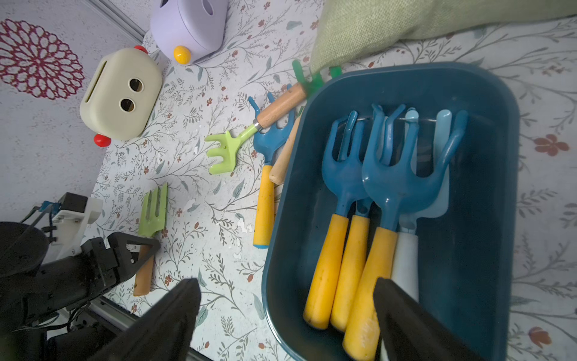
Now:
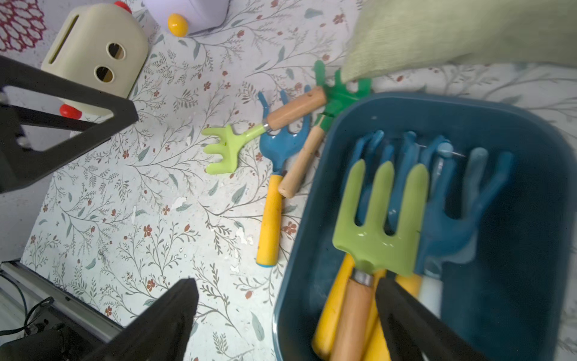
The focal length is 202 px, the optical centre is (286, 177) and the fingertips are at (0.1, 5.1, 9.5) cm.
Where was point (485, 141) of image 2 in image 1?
[447, 102]
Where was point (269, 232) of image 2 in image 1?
[262, 216]
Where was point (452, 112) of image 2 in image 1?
[406, 79]
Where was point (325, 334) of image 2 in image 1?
[314, 302]
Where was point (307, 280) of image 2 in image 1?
[299, 256]
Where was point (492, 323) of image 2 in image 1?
[468, 272]
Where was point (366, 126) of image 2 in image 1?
[339, 109]
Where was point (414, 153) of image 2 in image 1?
[381, 123]
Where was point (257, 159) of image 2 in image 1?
[252, 156]
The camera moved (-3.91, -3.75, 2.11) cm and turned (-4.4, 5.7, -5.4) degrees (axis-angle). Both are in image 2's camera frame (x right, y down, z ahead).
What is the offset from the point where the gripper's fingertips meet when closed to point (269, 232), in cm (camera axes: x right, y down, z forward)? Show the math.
In image 1: (262, 216)
Lens distortion: small
Corrected for the turn = (262, 216) rotated by (4.4, -5.7, 5.4) degrees = (239, 197)
Parallax in y = 197 - 232 = -35 px
Pixels from centre = 197 - 177 = 20 px
Depth = (focal length * move down - pixels from centre * move ahead) / parallax = (202 * (-3.75) - 20 * 2.11) / (-35) = (-757.5 - 42.2) / (-35) = -799.7 / (-35) = 22.8 cm
Right of the camera: about -1.9 cm
Down from the camera: about 5.8 cm
From the fingertips = (right, down, depth) - fingertips = (-1.9, 5.8, 22.8) - (0.1, 5.1, 9.5) = (-2.0, 0.7, 13.3) cm
Between the fingers? no
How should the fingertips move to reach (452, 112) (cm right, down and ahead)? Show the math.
In image 1: (406, 79)
Lens distortion: small
Corrected for the turn = (406, 79) rotated by (4.4, -5.7, 5.4) degrees = (393, 76)
Parallax in x = 393 - 452 = -59 px
Pixels from centre = 393 - 286 = 107 px
Depth = (focal length * move right - pixels from centre * move ahead) / parallax = (202 * (-3.91) - 107 * 2.11) / (-59) = (-789.82 - 225.77) / (-59) = -1015.59 / (-59) = 17.2 cm
Right of the camera: about 14.2 cm
Down from the camera: about -5.1 cm
From the fingertips = (right, down, depth) - fingertips = (14.2, -5.1, 17.2) - (0.1, 5.1, 9.5) = (14.1, -10.2, 7.7) cm
Between the fingers? no
